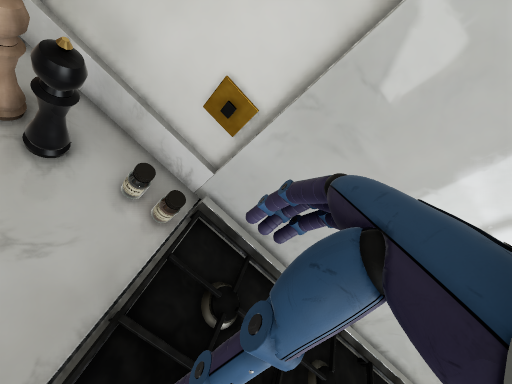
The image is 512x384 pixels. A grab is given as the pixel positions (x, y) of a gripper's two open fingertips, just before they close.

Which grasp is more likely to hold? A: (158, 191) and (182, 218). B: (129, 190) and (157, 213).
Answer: A

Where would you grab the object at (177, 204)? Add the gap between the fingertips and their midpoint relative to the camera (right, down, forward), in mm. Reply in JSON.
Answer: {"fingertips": [[159, 195], [180, 215]], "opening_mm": 61, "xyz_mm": [-181, 28, 500]}

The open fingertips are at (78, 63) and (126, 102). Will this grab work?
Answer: No

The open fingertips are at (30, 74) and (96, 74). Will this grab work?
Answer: No

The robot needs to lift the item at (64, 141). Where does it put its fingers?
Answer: [[31, 34], [88, 81]]

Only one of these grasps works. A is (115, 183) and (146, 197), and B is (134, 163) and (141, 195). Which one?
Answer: B

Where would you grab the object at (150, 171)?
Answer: [[126, 170], [153, 186]]

